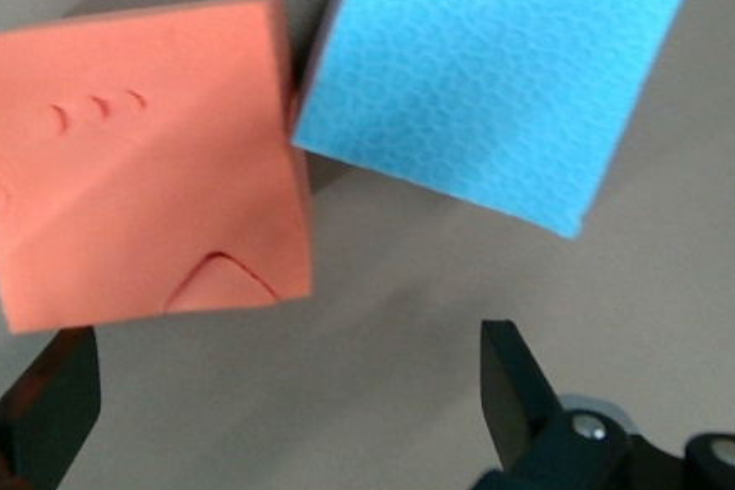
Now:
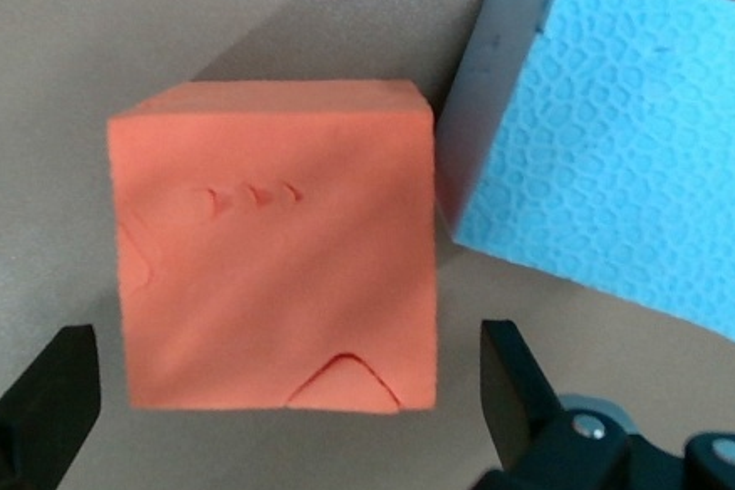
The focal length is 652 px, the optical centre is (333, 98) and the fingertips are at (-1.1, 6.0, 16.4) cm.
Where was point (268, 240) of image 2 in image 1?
[120, 150]
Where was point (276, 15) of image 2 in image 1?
out of view
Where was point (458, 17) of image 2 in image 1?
out of view
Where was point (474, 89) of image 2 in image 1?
[331, 4]
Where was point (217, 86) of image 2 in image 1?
[87, 16]
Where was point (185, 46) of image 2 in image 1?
out of view
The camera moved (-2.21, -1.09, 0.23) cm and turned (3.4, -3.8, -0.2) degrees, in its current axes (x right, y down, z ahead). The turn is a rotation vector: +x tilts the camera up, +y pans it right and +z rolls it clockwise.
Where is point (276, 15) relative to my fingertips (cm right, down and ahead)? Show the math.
In image 1: out of view, so can't triangulate
Estimated depth ≈ 17.5 cm
Right of the camera = (x − centre x) × depth / focal length = (276 − 333) × 17.5 / 652 = -1.5 cm
Down from the camera = (y − centre y) × depth / focal length = (15 − 98) × 17.5 / 652 = -2.2 cm
Offset = (right, down, depth) − fingertips = (-1.5, -2.2, 17.5) − (-1.1, 6.0, 16.4) = (-0.4, -8.2, 1.1) cm
Between the fingers? no
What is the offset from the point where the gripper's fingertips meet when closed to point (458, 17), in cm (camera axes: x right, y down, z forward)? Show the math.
In image 1: out of view, so can't triangulate
Estimated depth ≈ 17.5 cm
Right of the camera = (x − centre x) × depth / focal length = (458 − 333) × 17.5 / 652 = 3.4 cm
Down from the camera = (y − centre y) × depth / focal length = (17 − 98) × 17.5 / 652 = -2.2 cm
Offset = (right, down, depth) − fingertips = (3.4, -2.2, 17.5) − (-1.1, 6.0, 16.4) = (4.5, -8.2, 1.1) cm
Between the fingers? no
